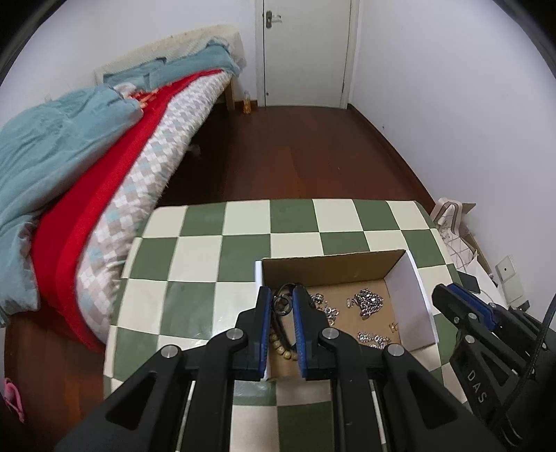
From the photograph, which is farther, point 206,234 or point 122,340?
point 206,234

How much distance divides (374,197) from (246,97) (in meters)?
1.510

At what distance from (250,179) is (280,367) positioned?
3.360 feet

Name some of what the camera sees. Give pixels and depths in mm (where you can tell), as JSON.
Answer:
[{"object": "bed", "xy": [87, 156]}, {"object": "open cardboard box", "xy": [412, 289], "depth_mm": 207}, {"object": "small dark ring", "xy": [282, 303]}]

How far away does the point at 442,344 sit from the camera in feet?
0.687

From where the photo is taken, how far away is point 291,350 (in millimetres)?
213

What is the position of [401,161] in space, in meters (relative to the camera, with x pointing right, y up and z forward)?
(0.805, 0.497, 1.192)

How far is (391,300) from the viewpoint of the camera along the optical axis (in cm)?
25.1

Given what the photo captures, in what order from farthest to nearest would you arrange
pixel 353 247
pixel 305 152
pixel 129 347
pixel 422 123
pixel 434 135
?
pixel 305 152, pixel 422 123, pixel 434 135, pixel 353 247, pixel 129 347

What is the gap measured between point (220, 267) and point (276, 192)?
0.801 meters

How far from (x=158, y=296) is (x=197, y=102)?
0.897 m

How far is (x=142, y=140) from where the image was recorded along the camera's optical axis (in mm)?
480

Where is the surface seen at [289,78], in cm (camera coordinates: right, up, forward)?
(9.1, 150.4, 162.8)

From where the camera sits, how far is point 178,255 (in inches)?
11.77

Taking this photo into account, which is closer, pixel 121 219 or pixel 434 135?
pixel 121 219

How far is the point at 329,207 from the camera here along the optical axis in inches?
14.24

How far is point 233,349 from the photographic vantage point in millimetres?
66

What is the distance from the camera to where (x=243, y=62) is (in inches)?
57.12
